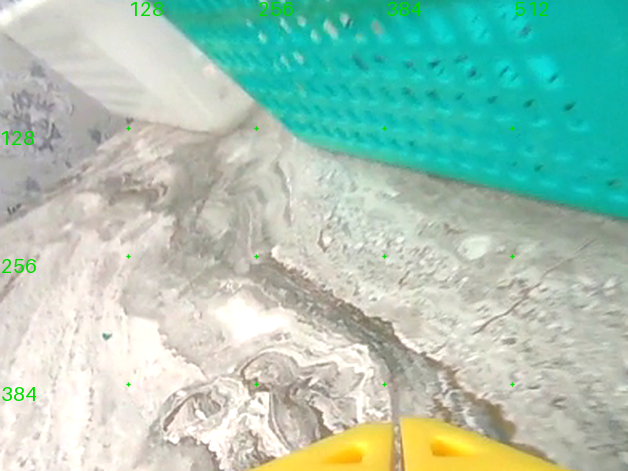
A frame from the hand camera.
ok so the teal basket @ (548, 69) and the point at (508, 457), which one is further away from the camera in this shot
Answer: the teal basket @ (548, 69)
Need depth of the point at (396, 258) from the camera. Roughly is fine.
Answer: roughly 0.20 m
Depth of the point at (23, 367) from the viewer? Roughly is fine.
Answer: roughly 0.27 m
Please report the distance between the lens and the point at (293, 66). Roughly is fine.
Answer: roughly 0.20 m
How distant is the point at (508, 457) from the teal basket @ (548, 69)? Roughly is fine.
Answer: roughly 0.08 m
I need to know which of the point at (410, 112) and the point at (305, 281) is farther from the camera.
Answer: the point at (305, 281)
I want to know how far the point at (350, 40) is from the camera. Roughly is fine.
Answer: roughly 0.16 m
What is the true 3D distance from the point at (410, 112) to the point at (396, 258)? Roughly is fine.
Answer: roughly 0.05 m
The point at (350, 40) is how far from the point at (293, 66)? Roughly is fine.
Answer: roughly 0.05 m
